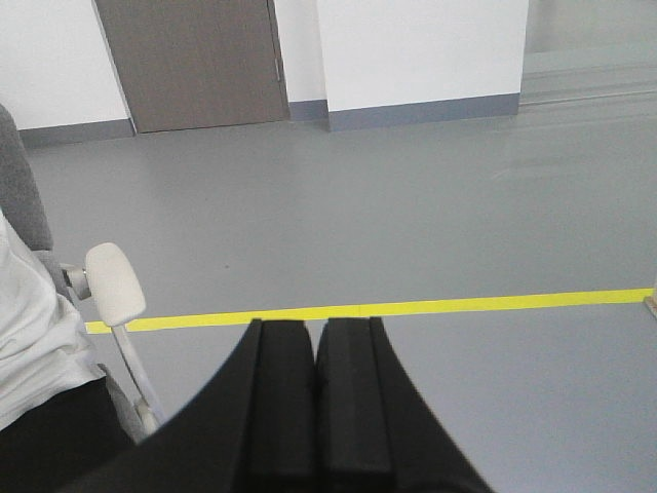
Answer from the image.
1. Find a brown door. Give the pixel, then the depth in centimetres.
(x=196, y=62), 284 cm
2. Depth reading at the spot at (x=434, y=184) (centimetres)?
208 cm
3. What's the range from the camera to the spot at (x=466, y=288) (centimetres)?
150 cm
